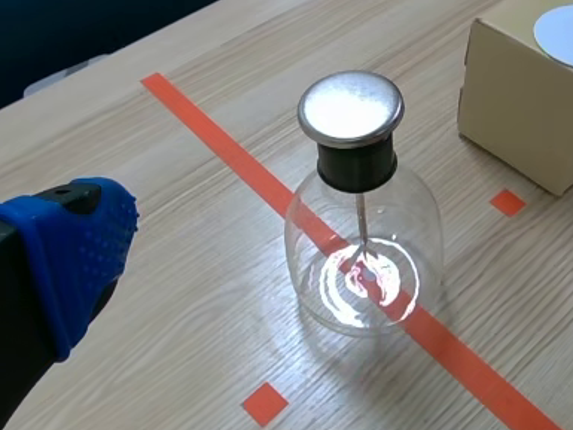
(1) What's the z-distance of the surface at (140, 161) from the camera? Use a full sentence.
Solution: The distance from the camera to the surface at (140, 161) is 0.477 m.
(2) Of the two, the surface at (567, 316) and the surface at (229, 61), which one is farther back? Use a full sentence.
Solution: Of the surface at (567, 316) and the surface at (229, 61), the one with the larger depth is the surface at (229, 61).
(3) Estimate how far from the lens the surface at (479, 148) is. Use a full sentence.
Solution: From where the picture was taken, the surface at (479, 148) is about 0.444 m away.
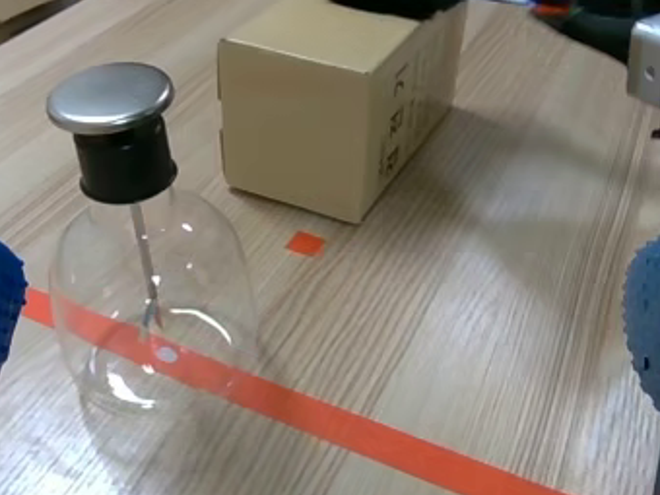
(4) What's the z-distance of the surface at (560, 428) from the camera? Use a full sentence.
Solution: The distance from the camera to the surface at (560, 428) is 0.359 m.
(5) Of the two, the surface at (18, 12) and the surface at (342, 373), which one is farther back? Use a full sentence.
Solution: Of the surface at (18, 12) and the surface at (342, 373), the one with the larger depth is the surface at (18, 12).
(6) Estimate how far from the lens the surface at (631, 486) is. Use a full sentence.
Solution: From where the picture was taken, the surface at (631, 486) is about 0.337 m away.
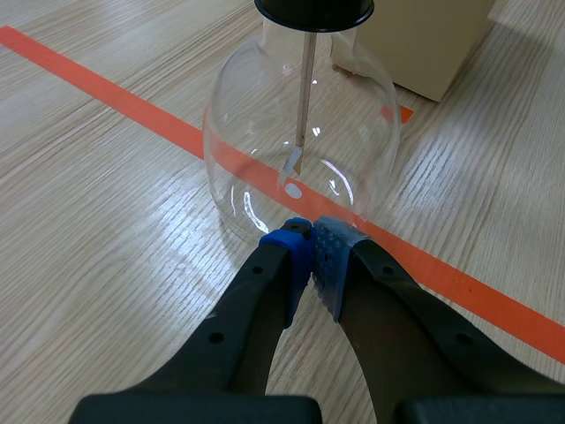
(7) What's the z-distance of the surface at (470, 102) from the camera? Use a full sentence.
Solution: The distance from the camera to the surface at (470, 102) is 0.278 m.
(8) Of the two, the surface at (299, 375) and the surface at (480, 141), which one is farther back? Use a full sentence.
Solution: Of the surface at (299, 375) and the surface at (480, 141), the one with the larger depth is the surface at (480, 141).
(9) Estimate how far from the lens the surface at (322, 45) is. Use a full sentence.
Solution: From where the picture was taken, the surface at (322, 45) is about 0.113 m away.
